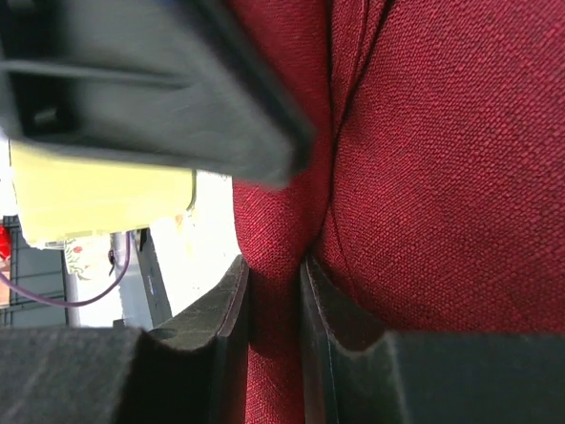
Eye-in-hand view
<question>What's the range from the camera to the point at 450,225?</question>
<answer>93 millimetres</answer>
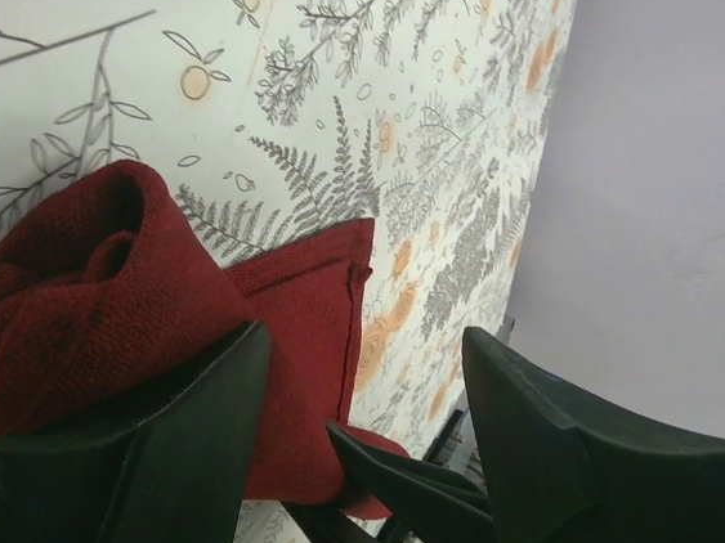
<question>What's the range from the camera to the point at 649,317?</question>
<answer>613 millimetres</answer>
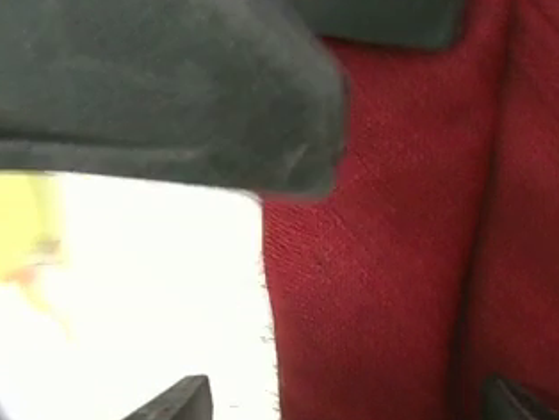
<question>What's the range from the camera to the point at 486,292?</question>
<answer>136 millimetres</answer>
